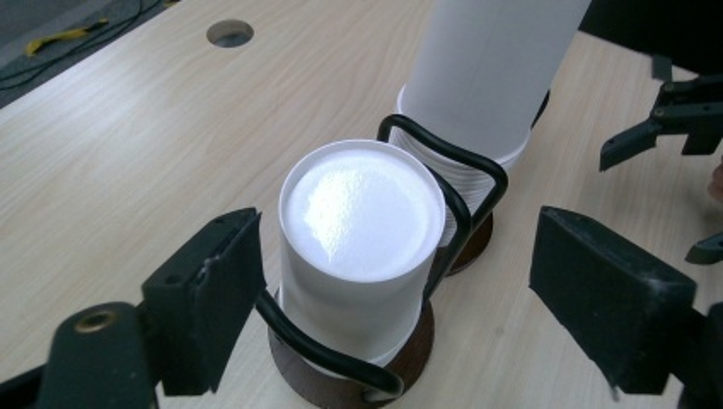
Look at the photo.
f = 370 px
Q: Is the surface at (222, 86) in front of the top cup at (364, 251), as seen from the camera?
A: No
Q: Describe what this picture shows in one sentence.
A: A dark gripper with two open jaws is positioned around a stack of upside-down white cups in a black wire holder on a light wood-grain table, with a second stack behind it.
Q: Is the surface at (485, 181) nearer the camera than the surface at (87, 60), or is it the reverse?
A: surface at (485, 181)
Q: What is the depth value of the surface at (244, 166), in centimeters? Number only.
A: 30.8
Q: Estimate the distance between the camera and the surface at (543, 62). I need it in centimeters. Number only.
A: 14.7
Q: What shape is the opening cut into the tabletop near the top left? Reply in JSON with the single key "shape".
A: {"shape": "round"}
